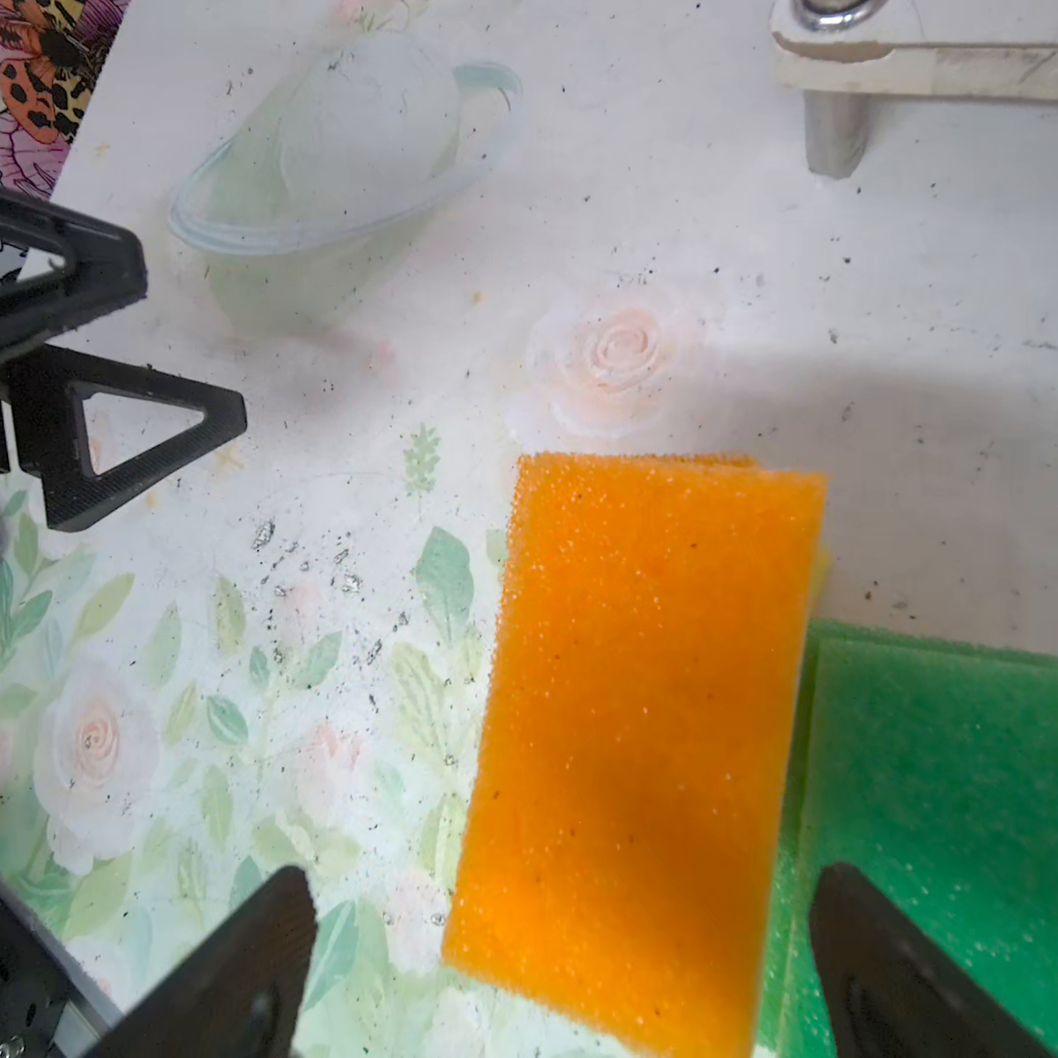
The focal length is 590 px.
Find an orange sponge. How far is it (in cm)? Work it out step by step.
Position in the image: (622, 817)
Opposite edges: (485, 729), (784, 769)
Size in pixels = sqrt((784 - 485)^2 + (769 - 729)^2) = 302 px
Real size: about 6.6 cm
Distance = focal length * real size / size in pixels = 590 * 6.6 / 302 = 12.9 cm
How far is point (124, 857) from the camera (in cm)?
32.5
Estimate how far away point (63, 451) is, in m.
0.217
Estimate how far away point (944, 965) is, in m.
0.071
